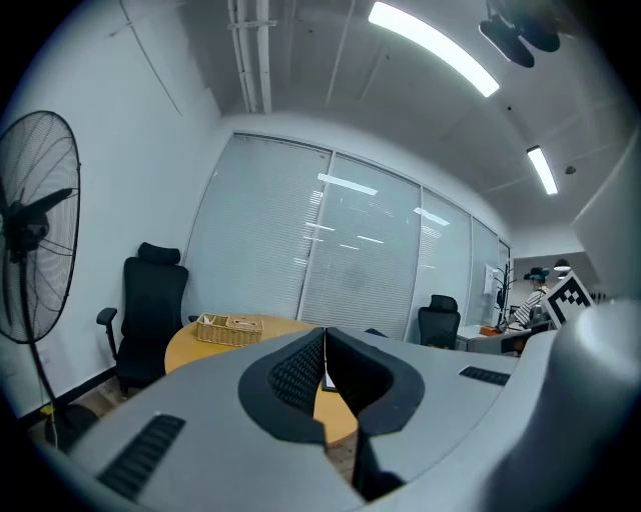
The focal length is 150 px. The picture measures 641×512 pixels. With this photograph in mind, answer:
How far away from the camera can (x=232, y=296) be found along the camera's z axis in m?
1.06

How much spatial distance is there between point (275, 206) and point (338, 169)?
672mm

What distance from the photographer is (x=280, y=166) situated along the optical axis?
119.9 centimetres

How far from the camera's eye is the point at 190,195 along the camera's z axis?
3.321 feet

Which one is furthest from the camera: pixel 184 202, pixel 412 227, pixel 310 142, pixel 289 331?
pixel 412 227

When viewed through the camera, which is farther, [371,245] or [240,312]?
[371,245]

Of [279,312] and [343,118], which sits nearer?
[279,312]

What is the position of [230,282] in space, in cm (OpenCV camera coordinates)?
(-70.2, 20.8, 106.8)

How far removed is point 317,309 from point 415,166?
6.197ft

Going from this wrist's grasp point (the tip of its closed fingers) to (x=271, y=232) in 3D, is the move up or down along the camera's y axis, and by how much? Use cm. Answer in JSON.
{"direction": "up", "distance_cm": 23.8}

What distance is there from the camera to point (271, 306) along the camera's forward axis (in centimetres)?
111.2

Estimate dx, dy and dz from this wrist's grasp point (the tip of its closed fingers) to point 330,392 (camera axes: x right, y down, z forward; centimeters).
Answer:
(2.3, 42.1, 30.7)

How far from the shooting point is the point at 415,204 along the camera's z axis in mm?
1414

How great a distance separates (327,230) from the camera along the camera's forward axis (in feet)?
4.04

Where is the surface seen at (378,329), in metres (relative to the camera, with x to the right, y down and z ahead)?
(0.516, 0.670, 1.245)

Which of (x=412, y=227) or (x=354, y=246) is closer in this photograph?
(x=354, y=246)

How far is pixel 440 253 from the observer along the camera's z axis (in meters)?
1.43

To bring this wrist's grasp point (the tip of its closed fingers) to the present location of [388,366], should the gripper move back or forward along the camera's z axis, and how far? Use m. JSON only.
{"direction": "back", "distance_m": 0.050}

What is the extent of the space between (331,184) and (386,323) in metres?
1.36

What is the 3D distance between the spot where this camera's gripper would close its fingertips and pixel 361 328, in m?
1.29

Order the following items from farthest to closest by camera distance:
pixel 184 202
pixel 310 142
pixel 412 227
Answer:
pixel 412 227, pixel 310 142, pixel 184 202

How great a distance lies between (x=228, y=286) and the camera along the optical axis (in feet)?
3.48

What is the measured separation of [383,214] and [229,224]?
4.395 ft

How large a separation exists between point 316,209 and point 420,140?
5.868 feet

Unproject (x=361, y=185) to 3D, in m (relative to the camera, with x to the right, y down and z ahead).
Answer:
(0.374, -0.662, 1.316)

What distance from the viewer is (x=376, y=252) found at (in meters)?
1.29

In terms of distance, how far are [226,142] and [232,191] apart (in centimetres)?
56.0
